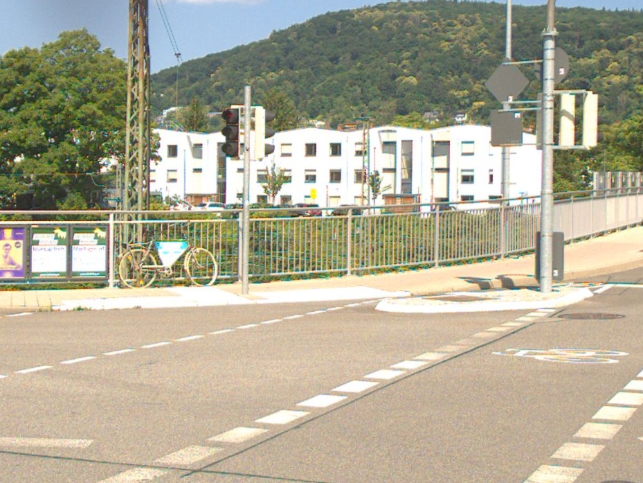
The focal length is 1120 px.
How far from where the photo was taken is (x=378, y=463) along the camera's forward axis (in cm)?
652

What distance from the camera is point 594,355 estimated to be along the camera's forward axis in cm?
1114

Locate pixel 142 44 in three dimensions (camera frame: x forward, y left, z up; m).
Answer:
(28.56, 4.60, 4.85)

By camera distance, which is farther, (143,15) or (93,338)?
(143,15)

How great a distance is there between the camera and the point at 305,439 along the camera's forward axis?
7260 mm

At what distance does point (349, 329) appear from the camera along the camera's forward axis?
13654mm

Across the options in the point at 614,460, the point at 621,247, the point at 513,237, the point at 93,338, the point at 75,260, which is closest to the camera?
the point at 614,460

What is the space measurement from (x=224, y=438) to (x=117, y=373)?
3.14m

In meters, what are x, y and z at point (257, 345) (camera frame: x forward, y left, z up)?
(12.15, 0.70, -1.07)

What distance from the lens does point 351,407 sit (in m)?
8.41

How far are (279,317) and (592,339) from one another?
458 cm

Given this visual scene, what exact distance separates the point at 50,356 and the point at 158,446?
172 inches

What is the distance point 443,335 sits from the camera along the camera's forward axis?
43.0ft

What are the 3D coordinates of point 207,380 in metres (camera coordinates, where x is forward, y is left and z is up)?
(9.67, 0.98, -1.15)

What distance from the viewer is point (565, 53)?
59.7 feet

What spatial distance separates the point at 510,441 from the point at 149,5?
23524 millimetres

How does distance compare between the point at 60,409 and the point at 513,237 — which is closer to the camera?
the point at 60,409

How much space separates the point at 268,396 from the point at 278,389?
359 mm

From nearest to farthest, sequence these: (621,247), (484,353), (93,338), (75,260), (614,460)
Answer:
1. (614,460)
2. (484,353)
3. (93,338)
4. (75,260)
5. (621,247)

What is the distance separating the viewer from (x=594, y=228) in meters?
32.2

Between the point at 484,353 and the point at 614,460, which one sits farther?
the point at 484,353

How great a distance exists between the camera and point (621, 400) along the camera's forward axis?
8649 mm

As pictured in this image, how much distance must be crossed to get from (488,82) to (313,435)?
12.4 m
